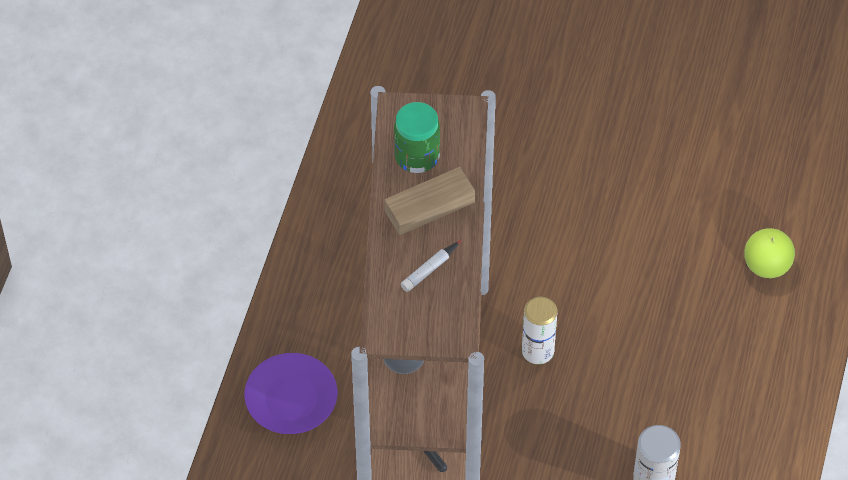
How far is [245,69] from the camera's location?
19.060ft

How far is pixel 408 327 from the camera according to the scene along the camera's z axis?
3.836m

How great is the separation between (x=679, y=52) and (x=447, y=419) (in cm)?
101.4

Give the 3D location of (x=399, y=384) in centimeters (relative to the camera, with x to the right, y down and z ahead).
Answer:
(-3.7, 21.7, 409.6)

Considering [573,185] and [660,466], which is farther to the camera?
[573,185]

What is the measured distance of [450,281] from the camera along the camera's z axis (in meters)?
3.876

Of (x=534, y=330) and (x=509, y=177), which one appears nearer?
(x=534, y=330)

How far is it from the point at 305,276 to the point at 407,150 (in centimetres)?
65.8

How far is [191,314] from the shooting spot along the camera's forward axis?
548.6cm

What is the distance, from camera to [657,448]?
4.219 meters

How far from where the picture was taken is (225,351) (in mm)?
5440

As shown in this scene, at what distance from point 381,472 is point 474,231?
22.42 inches

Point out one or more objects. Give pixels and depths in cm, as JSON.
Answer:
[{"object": "jar", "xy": [417, 137], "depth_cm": 389.5}, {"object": "can", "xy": [657, 454], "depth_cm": 421.4}]

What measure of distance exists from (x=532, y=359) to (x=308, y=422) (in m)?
0.378

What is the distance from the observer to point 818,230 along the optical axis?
4.577 meters

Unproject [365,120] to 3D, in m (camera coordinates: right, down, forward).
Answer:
(-0.101, -0.206, 4.697)

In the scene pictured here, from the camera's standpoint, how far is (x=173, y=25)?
5872 millimetres

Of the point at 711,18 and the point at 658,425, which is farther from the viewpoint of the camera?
the point at 711,18
